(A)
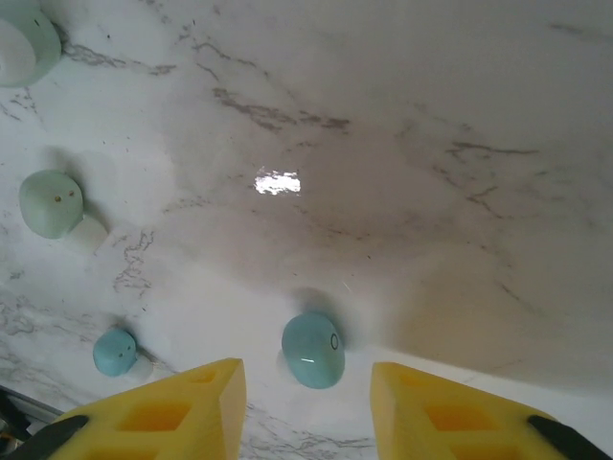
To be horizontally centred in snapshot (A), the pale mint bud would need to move right.
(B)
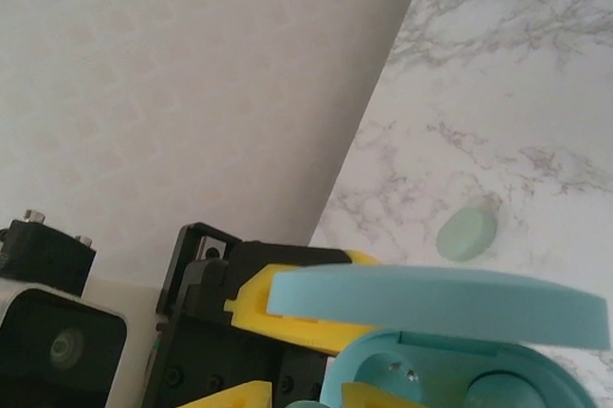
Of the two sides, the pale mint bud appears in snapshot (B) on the right.
